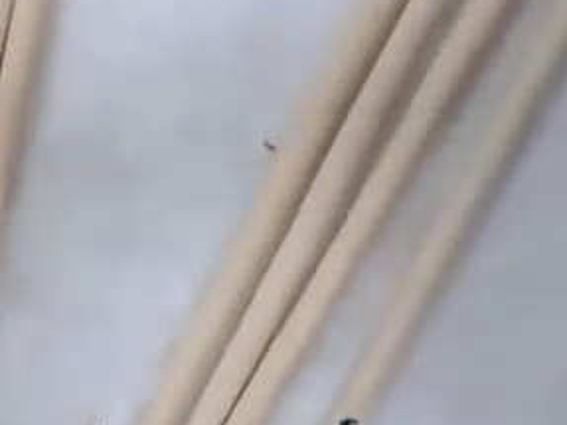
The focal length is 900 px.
Along the viewing direction, how far away is pixel (56, 20)?
(A) 8.1 cm
(B) 15.6 cm
(B)
How far from the camera would you say pixel (131, 80) is?
(A) 8.7 cm
(B) 15.6 cm
(B)
how far is pixel (131, 80) from pixel (275, 275) in real life
(A) 2.0 cm
(B) 6.2 cm
(C) 4.2 cm
(D) 2.9 cm
(C)
I want to know how far pixel (275, 275) is from the camera.
(A) 15.7 cm
(B) 23.2 cm
(A)
Camera-to-pixel (421, 384) range?
(A) 39.1 cm
(B) 15.9 cm
(C) 24.9 cm
(D) 61.3 cm
(B)
